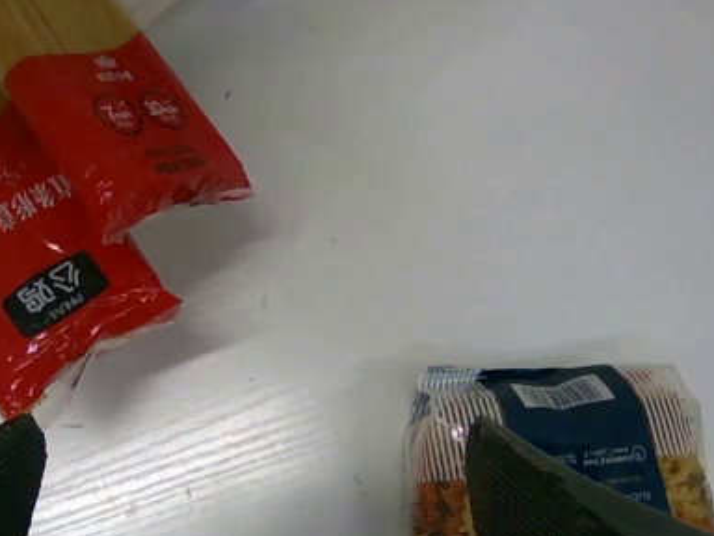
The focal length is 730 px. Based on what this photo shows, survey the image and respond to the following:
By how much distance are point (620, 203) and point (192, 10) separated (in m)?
0.26

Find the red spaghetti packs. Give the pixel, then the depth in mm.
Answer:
(39, 172), 291 mm

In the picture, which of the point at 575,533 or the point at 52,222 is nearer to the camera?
the point at 575,533

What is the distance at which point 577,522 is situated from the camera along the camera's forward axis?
92 millimetres

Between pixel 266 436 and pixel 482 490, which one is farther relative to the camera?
pixel 266 436

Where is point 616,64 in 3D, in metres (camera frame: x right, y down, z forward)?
(0.144, -0.113, 0.440)

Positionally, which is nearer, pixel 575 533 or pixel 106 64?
pixel 575 533

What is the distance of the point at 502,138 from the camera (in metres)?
0.42

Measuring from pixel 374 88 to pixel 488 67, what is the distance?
6.5cm

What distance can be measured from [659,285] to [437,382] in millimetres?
143

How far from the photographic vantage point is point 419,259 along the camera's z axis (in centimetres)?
39.5

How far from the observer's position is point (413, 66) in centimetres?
42.8

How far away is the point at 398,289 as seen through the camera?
389 mm

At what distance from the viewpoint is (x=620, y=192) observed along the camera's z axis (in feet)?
1.37

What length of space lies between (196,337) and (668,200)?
264mm

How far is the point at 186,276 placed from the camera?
0.38 metres

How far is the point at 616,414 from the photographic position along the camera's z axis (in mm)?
325

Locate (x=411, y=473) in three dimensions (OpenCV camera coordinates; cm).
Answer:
(2.5, 9.5, 33.3)
